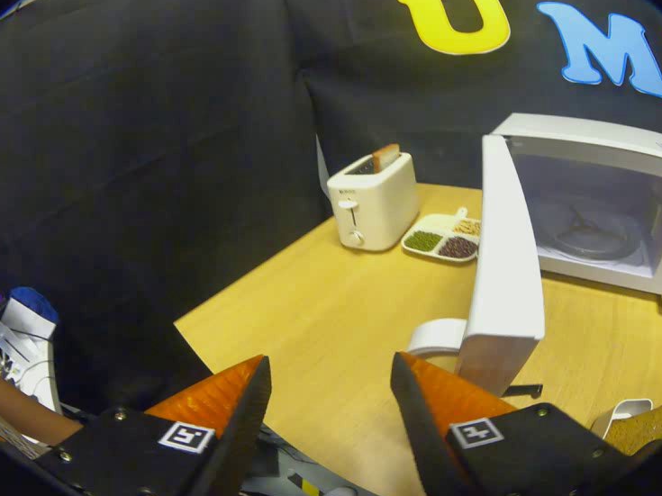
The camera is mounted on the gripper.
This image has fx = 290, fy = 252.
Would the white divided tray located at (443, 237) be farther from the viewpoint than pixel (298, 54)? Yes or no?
No
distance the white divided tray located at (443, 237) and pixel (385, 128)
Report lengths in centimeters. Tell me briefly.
approx 49.1 centimetres
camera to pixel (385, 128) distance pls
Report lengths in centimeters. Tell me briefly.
I'd estimate 83.8 centimetres.
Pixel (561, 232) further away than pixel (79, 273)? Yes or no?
No
